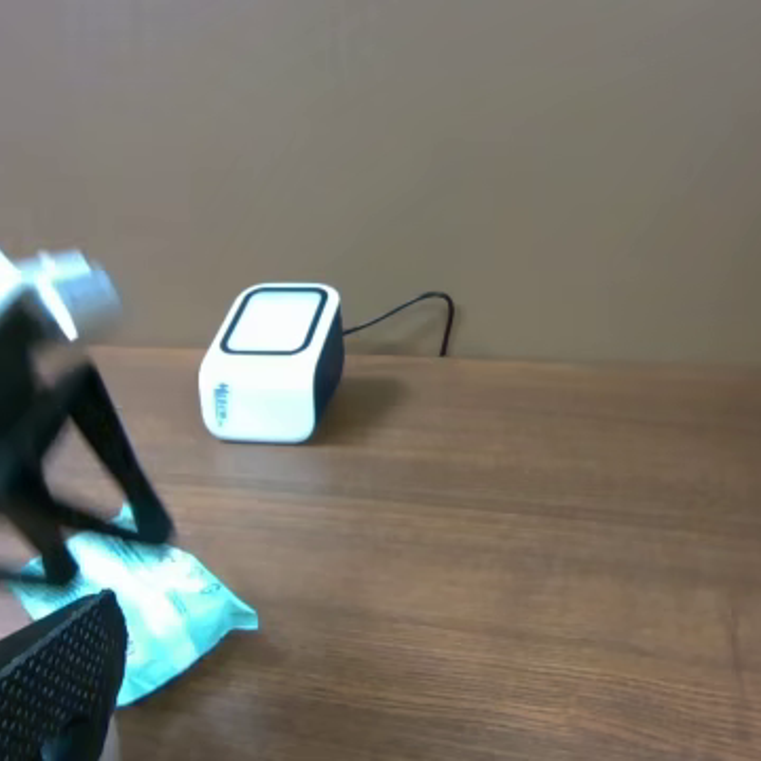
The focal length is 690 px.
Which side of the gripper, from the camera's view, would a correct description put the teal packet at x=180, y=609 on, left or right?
left
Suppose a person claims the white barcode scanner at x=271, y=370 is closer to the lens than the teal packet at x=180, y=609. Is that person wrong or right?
wrong
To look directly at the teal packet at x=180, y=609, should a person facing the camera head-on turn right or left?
right
